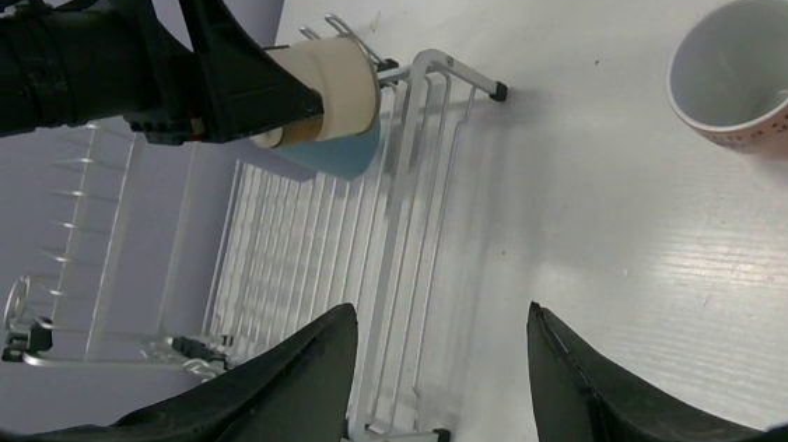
Operator check: the salmon-pink mug at (748, 81) left or right of TCP?
=> Right, as far as I can tell.
In the direction the gripper is pointing, how far off is the salmon-pink mug at (748, 81)?
=> 7.4 inches forward.
